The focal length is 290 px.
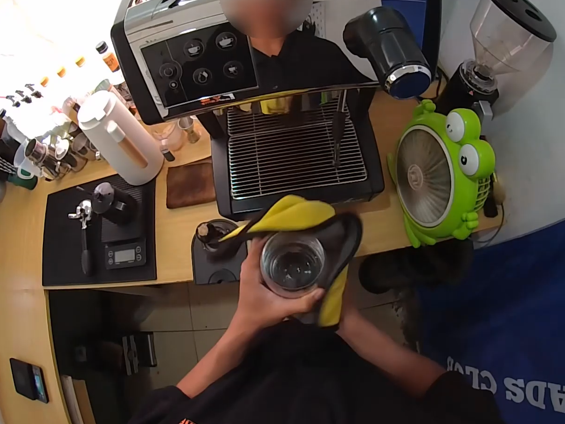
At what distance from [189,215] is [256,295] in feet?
1.192

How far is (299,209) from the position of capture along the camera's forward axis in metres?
0.287

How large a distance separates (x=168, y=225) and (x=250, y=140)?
28.8cm

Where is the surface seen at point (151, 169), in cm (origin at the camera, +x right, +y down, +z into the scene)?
(-33.0, -10.7, 66.6)

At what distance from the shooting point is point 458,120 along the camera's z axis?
36.4 cm

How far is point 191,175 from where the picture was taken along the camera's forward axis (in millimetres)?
667

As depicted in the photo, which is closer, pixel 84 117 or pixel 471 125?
pixel 471 125

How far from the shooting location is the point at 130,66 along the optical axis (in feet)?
0.676

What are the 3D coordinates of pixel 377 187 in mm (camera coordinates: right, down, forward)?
(172, -45, 498)

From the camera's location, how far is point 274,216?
0.282 metres

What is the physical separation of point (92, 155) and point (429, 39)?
859mm

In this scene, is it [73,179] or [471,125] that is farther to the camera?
[73,179]

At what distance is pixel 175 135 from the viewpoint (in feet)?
2.168

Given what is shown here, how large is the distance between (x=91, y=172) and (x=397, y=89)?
82.5cm

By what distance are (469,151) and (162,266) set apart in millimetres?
651

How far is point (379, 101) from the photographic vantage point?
2.318 feet

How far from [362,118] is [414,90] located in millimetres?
348

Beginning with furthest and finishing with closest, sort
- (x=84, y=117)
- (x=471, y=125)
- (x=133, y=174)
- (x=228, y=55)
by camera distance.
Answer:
1. (x=133, y=174)
2. (x=84, y=117)
3. (x=471, y=125)
4. (x=228, y=55)

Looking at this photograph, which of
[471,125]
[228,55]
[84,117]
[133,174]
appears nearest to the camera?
[228,55]

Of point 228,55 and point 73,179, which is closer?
point 228,55

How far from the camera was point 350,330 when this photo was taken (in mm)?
356

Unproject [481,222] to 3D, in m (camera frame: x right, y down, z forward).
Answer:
(0.509, 0.027, 0.603)

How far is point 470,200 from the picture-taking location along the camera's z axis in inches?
15.31
